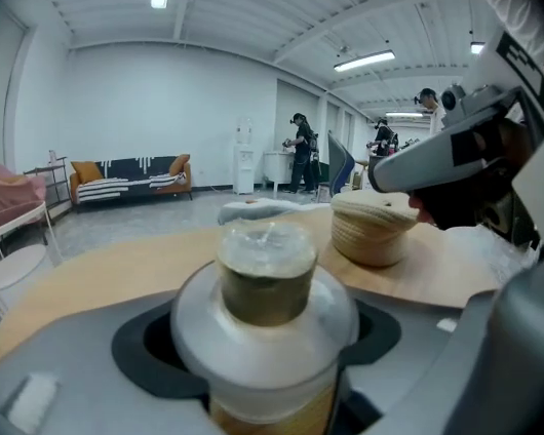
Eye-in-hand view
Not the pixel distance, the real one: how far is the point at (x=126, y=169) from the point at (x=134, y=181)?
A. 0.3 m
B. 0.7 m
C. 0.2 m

B

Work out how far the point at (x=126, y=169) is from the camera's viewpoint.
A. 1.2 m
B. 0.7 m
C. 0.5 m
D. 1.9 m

D

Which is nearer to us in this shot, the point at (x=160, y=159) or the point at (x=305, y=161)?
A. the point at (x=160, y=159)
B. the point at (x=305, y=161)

A

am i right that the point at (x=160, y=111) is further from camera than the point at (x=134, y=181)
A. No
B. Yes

B

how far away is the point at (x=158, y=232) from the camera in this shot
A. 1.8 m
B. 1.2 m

B

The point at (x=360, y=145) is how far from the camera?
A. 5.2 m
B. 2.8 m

A

